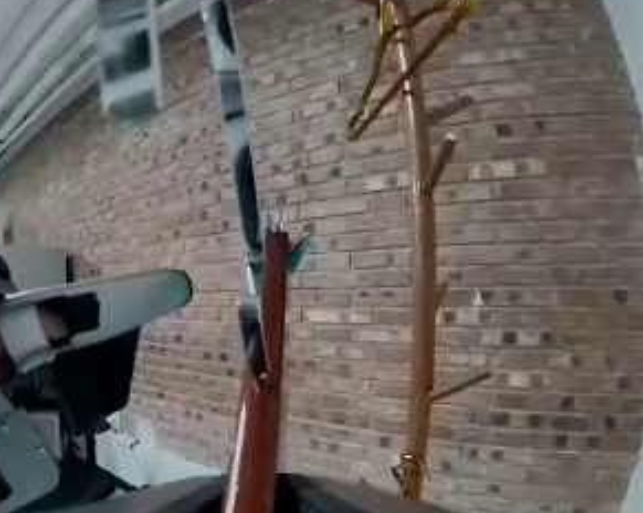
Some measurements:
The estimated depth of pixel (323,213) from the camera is 1.085 meters.
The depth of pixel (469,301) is 0.905 meters.
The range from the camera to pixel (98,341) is 0.146 meters.
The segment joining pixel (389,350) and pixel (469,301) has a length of 0.268 meters.
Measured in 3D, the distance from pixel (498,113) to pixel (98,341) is 1.071 meters.
